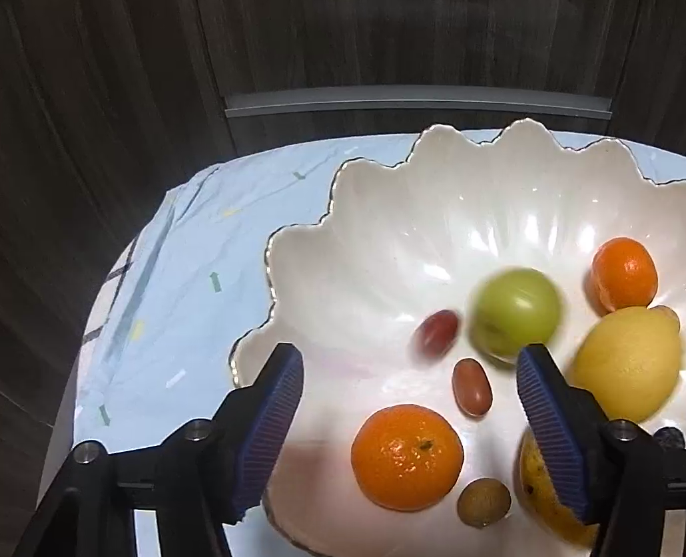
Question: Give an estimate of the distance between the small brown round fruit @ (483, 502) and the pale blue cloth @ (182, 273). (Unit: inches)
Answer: 9.2

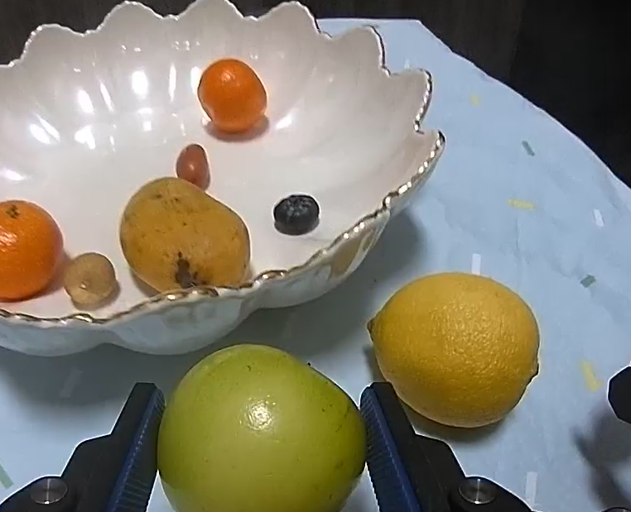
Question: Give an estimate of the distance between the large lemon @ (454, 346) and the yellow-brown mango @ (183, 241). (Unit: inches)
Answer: 4.2

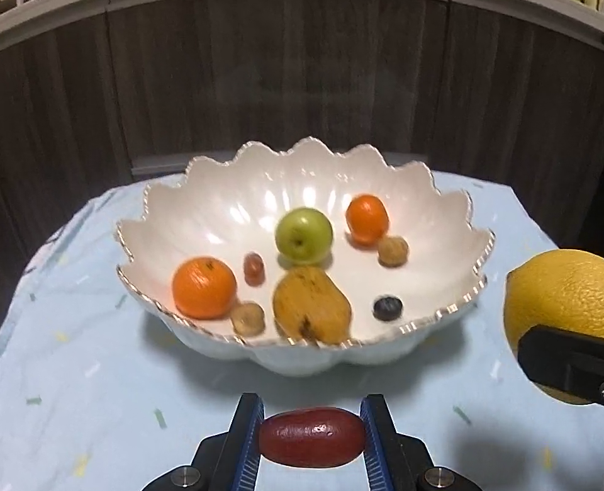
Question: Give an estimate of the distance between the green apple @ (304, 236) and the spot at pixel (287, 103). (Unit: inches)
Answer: 17.1

